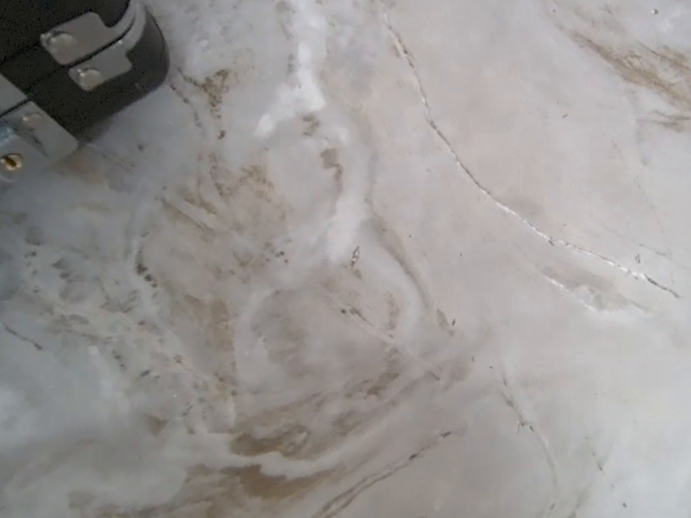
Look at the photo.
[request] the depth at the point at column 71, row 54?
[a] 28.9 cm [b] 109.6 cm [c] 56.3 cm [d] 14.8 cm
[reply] d
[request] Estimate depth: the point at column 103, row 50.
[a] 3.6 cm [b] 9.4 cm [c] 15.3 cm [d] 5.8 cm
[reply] c
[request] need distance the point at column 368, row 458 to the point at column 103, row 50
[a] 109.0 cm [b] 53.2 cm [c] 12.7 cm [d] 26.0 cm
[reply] c
